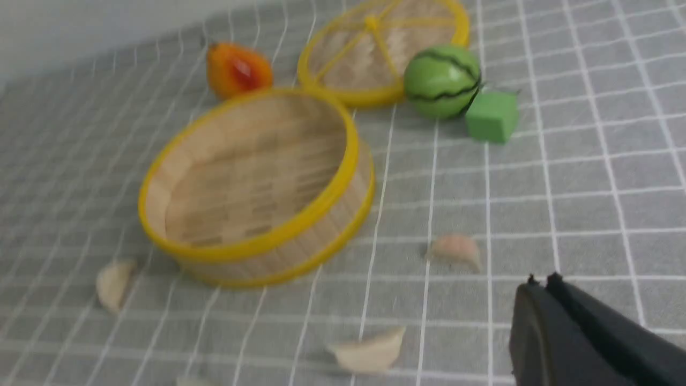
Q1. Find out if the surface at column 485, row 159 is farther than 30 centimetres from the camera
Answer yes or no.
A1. yes

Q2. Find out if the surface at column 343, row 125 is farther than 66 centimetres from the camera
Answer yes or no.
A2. no

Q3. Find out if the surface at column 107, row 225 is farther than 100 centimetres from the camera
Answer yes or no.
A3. no

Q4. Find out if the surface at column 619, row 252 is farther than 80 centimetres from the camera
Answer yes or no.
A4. no

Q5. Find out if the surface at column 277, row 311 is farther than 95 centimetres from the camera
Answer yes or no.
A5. no

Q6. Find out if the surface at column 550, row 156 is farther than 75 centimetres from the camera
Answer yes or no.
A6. no

